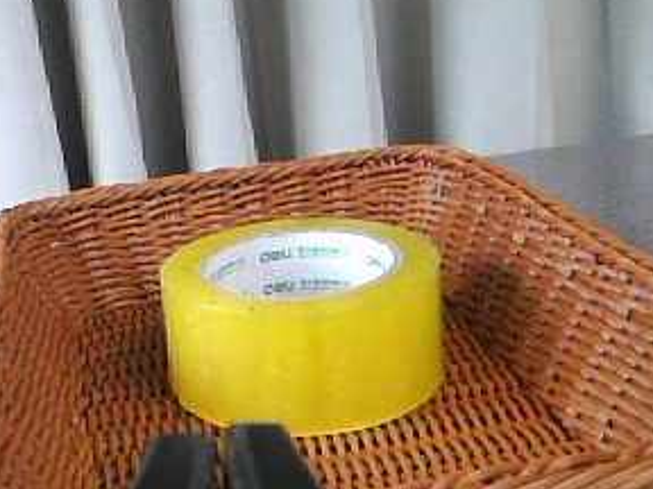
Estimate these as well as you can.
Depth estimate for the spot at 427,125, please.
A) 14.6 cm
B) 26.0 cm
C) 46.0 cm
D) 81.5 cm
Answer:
D) 81.5 cm
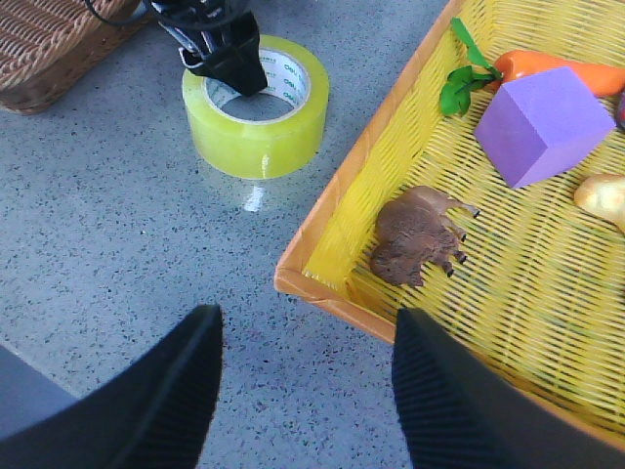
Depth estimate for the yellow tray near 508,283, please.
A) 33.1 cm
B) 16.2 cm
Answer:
A) 33.1 cm
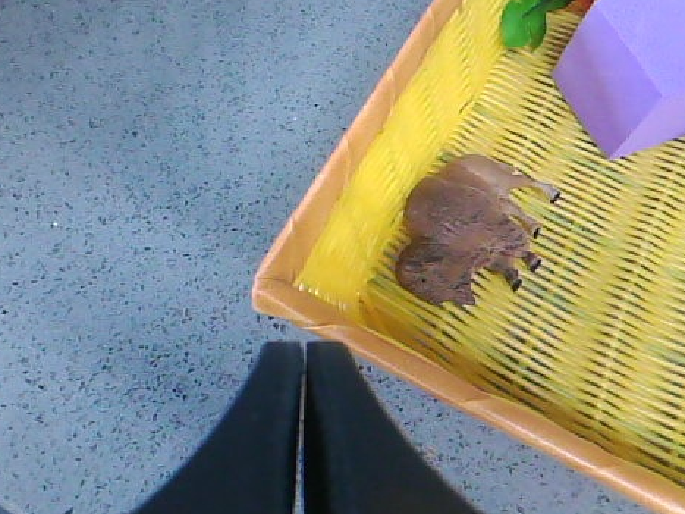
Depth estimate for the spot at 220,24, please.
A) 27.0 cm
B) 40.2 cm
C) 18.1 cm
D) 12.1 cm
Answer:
B) 40.2 cm
